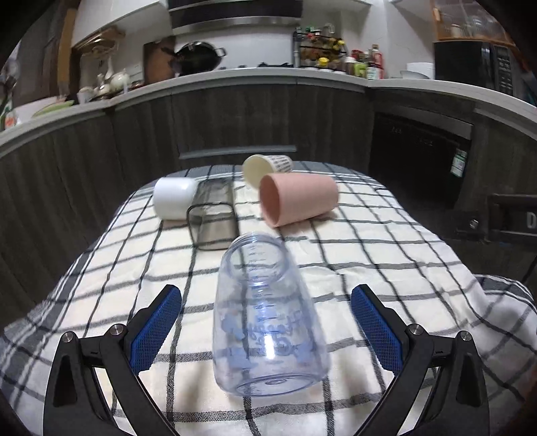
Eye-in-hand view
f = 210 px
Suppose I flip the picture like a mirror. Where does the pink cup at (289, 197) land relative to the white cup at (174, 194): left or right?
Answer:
left
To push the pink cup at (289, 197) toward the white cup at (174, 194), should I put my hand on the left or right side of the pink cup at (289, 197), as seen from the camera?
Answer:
right
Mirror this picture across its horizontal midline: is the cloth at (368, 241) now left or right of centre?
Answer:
right
